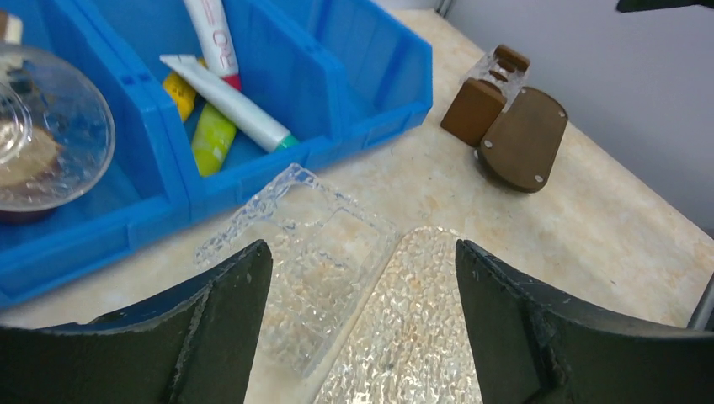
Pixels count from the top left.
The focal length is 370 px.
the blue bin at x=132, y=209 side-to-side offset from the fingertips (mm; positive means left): +152
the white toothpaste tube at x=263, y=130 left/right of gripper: left
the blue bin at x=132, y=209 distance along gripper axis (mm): 68
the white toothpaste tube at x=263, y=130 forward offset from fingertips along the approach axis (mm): 202
